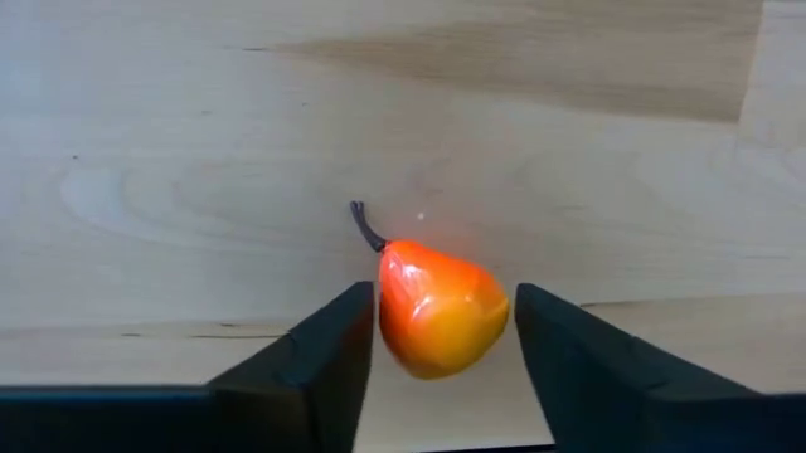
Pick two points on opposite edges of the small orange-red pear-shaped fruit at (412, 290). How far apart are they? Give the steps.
True size ~ 2.7 cm
Opposite edges: (385, 342), (435, 250)
Size in the image = sqrt((435 - 385)**2 + (342 - 250)**2) = 105 px
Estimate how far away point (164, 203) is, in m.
0.12
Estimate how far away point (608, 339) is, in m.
0.07
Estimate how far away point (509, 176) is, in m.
0.12
